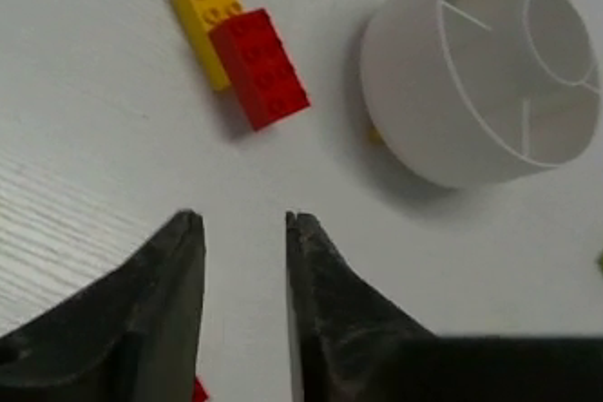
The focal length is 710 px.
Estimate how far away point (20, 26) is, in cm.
36.9
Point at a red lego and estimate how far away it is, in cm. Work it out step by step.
Position in the image: (248, 46)
Opposite edges: (233, 16), (281, 116)
Size in pixels = sqrt((281 - 233)^2 + (116 - 16)^2) = 111 px
Actual size: about 6.1 cm
Depth = focal length * actual size / size in pixels = 710 * 6.1 / 111 = 39.0 cm
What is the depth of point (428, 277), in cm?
47.2
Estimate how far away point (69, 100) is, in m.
0.372
